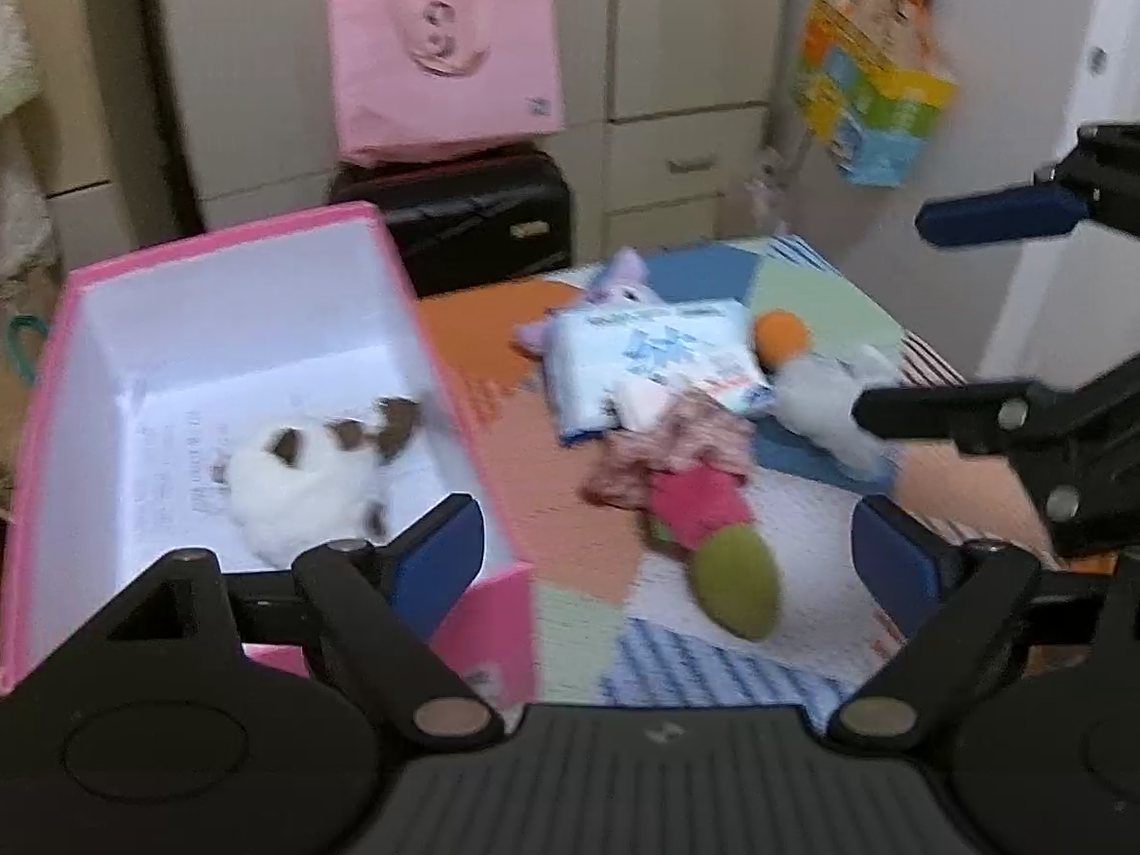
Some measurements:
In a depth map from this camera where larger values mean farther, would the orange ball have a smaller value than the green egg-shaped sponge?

No.

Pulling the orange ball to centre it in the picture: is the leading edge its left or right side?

Left.

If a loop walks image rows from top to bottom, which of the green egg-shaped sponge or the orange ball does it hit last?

The green egg-shaped sponge.

